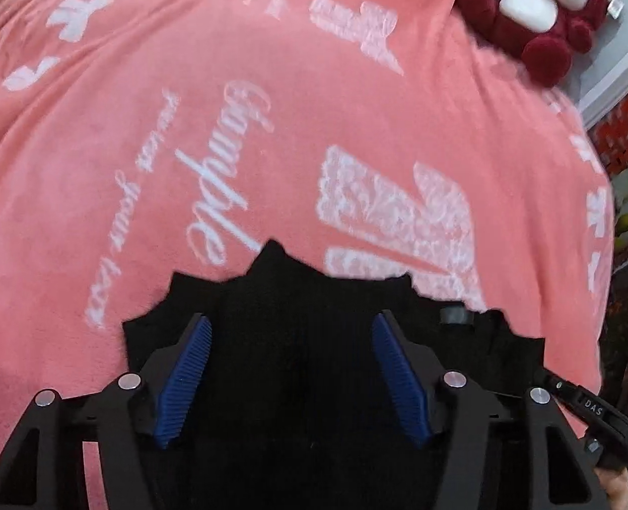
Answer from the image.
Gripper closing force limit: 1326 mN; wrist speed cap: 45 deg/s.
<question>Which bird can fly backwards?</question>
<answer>The hummingbird</answer>
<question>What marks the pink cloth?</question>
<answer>White lettering and lacy bow shapes</answer>
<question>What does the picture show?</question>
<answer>A black garment lies on a pink cloth with white print, with dark gripper fingers with blue pads in front of it and a dark red plush toy at the top right.</answer>
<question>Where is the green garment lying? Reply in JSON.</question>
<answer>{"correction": "the garment is black, not green", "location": "on the pink cloth"}</answer>
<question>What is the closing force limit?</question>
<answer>1326 mN</answer>
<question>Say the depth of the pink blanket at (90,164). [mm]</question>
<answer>Relative to the camera, the pink blanket at (90,164) sits at a depth of 169 millimetres.</answer>
